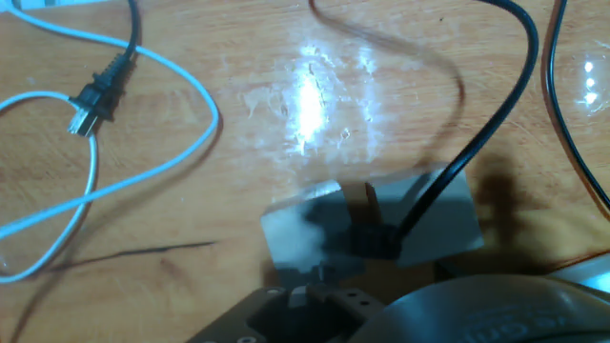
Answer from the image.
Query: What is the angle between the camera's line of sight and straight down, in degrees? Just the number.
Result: 3
